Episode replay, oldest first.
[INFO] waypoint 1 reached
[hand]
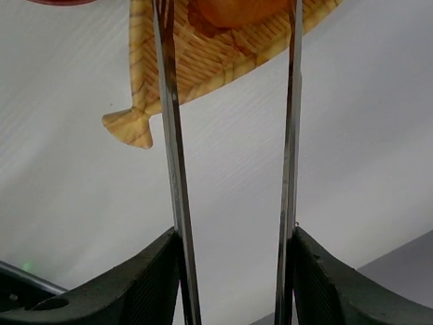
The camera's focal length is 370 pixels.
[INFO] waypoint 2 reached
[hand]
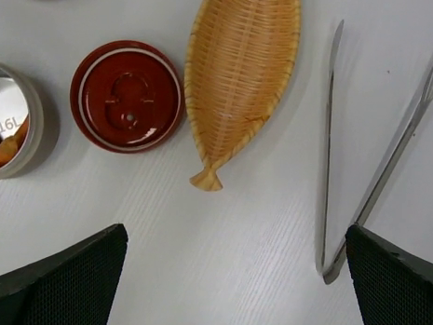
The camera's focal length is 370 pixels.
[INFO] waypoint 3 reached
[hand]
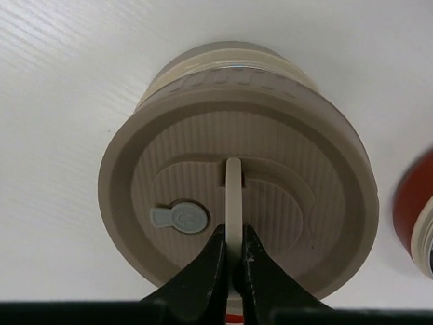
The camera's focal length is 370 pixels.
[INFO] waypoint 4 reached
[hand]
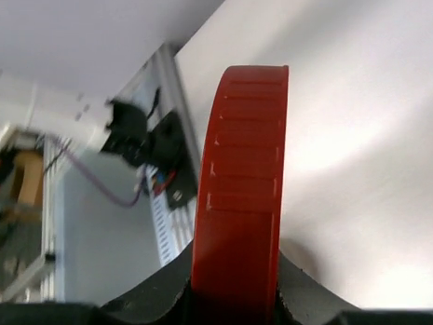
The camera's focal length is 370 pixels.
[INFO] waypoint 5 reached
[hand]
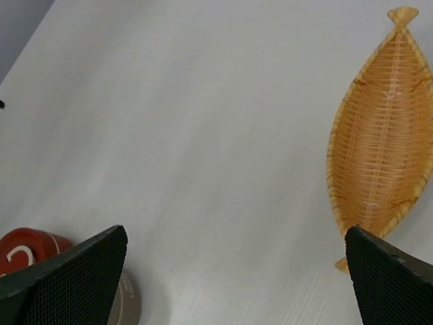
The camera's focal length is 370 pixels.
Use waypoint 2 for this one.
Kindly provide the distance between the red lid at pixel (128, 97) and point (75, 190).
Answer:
approximately 116 millimeters
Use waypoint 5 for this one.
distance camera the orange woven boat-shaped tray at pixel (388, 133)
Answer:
approximately 389 millimeters
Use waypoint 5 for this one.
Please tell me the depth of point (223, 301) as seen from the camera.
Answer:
approximately 407 millimeters
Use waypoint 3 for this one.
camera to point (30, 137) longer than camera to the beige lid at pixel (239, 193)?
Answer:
yes
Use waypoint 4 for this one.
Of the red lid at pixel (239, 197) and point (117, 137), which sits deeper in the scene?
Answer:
point (117, 137)
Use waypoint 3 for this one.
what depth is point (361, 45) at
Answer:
approximately 219 millimeters
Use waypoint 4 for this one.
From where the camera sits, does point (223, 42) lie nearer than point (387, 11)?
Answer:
no
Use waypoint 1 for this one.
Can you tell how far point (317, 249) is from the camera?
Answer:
approximately 115 millimeters
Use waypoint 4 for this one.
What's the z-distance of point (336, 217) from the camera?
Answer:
approximately 413 millimeters
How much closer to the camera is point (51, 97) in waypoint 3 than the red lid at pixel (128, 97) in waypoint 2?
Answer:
170 millimeters
